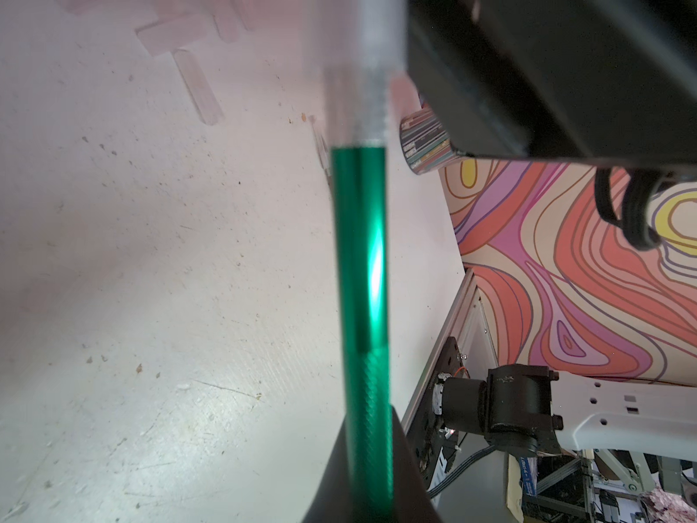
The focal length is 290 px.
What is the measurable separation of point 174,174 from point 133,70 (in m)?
0.054

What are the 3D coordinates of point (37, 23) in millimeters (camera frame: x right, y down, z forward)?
(-141, -101, 142)

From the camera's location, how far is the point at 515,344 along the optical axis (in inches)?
25.50

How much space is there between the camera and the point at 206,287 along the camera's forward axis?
18.6cm

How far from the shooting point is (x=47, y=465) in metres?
0.129

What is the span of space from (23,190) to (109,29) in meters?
0.093

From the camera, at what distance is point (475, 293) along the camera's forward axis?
2.001 feet

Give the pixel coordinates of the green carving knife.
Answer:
[362, 280]

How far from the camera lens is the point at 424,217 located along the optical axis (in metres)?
0.455

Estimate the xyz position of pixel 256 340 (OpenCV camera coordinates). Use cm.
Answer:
(-6.3, 5.1, 20.7)

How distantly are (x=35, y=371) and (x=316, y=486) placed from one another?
191 millimetres

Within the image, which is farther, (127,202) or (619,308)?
(619,308)

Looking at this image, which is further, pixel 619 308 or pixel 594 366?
pixel 594 366

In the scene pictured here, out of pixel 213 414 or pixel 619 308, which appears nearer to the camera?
pixel 213 414

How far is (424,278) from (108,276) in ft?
1.179

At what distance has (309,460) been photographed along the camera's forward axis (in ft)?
0.756

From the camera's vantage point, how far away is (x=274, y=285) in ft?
0.736

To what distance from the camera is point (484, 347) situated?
619mm
